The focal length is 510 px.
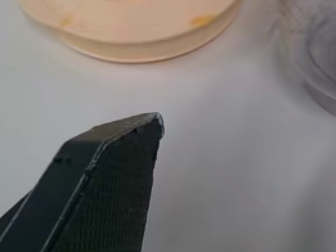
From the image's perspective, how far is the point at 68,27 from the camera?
0.275 m

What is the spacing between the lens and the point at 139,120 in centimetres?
10.2

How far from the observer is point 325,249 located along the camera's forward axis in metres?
0.208

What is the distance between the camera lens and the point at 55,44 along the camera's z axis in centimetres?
29.1

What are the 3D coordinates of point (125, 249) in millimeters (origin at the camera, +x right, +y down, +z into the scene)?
(-6, 19, 83)

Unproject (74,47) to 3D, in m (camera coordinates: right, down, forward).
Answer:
(-0.049, -0.042, 0.280)

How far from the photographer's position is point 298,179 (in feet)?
0.750

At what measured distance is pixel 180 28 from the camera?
0.275 m

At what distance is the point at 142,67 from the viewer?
27.6 centimetres

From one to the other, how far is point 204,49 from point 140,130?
0.639 feet

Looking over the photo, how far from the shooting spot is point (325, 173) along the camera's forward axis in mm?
228

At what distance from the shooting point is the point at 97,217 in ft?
0.240

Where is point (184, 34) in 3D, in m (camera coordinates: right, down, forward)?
(0.009, -0.050, 0.275)
